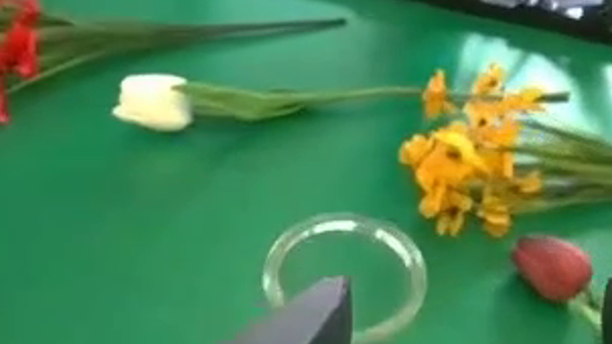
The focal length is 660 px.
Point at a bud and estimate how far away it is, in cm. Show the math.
Pixel: (552, 266)
Opposite edges: (525, 237), (581, 292)
Size in the image = sqrt((581 - 525)**2 + (292 - 237)**2) = 78 px
Real size ~ 4.3 cm
Depth = focal length * real size / size in the image = 660 * 4.3 / 78 = 36.4 cm
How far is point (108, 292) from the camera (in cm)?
34.0
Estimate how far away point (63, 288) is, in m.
0.337
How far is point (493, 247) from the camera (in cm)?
40.1
